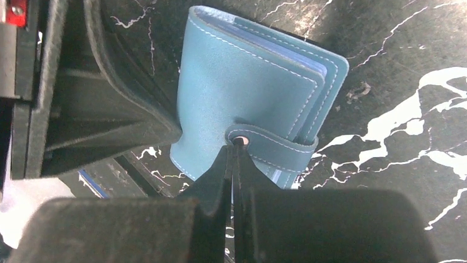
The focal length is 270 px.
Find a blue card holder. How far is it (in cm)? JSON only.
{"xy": [261, 79], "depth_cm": 13.0}
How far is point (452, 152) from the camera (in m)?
0.12
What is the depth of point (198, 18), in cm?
12.8
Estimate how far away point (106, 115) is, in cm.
12.9
